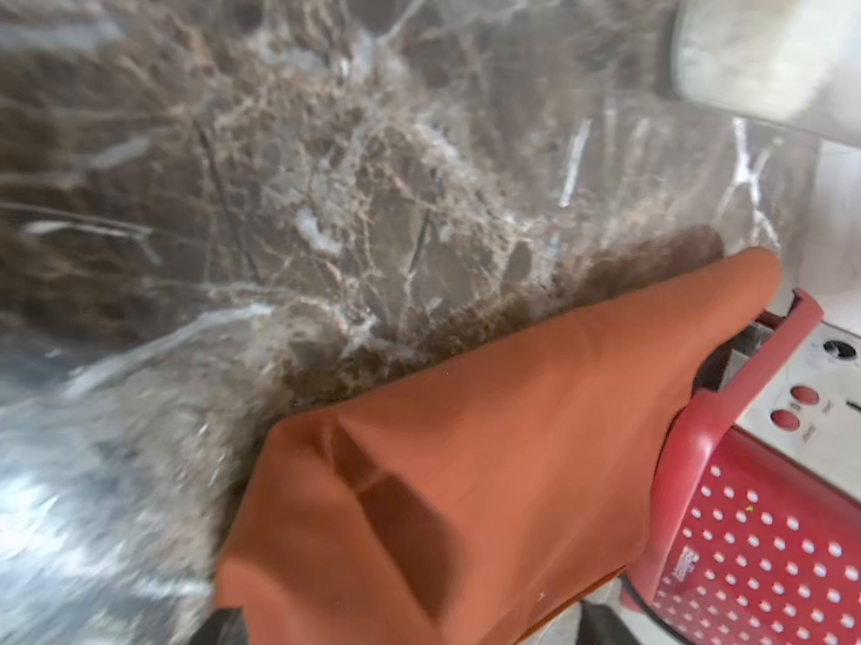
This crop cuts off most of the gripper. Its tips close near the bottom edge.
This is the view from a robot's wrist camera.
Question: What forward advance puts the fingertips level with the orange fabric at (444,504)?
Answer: 6.2 centimeters

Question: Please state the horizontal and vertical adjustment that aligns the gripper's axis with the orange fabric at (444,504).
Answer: right by 1.1 centimeters, down by 3.3 centimeters

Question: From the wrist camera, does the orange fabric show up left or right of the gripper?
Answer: right

